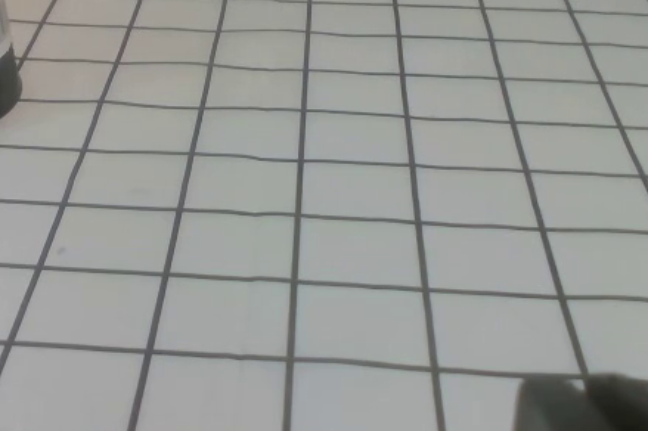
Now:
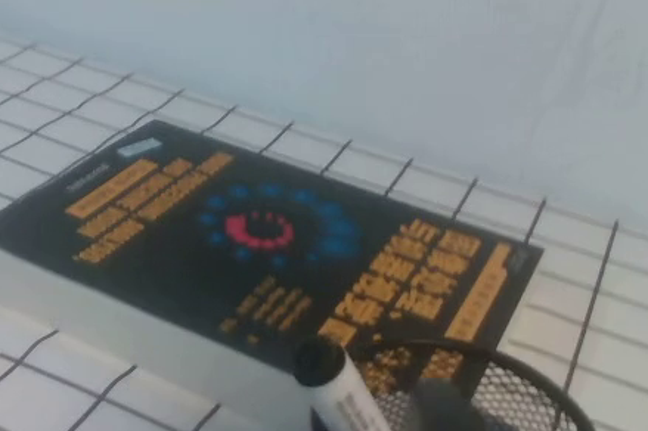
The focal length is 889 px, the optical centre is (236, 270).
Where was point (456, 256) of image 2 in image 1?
out of view
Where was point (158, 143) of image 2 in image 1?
out of view
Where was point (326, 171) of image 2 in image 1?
out of view
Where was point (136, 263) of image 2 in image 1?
out of view
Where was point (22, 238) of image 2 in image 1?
out of view
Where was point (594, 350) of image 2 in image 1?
out of view
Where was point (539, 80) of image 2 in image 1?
out of view
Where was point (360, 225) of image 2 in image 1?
out of view
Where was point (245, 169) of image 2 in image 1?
out of view
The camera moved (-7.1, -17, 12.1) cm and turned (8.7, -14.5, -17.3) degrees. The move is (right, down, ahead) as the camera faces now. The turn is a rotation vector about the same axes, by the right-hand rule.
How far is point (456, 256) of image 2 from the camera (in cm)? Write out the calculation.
In image 1: out of view, so can't triangulate
Depth by eye ≈ 48.8 cm
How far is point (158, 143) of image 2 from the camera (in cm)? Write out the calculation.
In image 1: out of view, so can't triangulate
Depth by eye ≈ 57.2 cm
